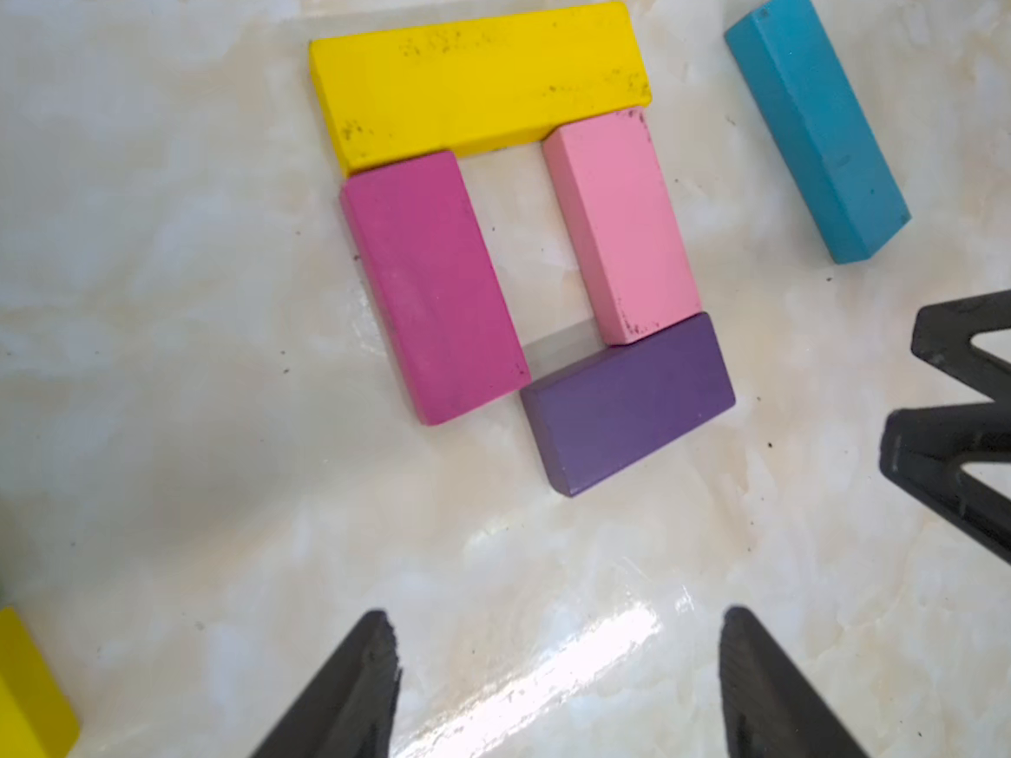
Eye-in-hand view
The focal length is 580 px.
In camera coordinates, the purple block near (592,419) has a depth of 16 centimetres.
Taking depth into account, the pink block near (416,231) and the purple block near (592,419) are 6 centimetres apart.
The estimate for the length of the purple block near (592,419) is 6 centimetres.
